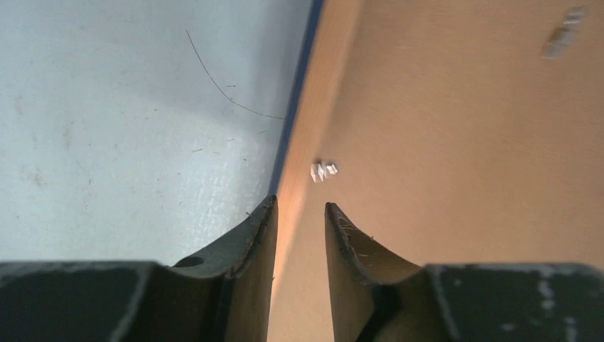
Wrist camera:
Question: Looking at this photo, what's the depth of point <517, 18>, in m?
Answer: 0.152 meters.

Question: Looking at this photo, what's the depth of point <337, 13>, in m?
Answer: 0.136 meters.

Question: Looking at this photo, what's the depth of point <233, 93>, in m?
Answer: 0.149 meters.

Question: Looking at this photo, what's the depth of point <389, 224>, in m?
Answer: 0.207 meters.

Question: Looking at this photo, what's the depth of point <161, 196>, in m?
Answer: 0.173 meters.

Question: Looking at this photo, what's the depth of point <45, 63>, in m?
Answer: 0.127 meters.

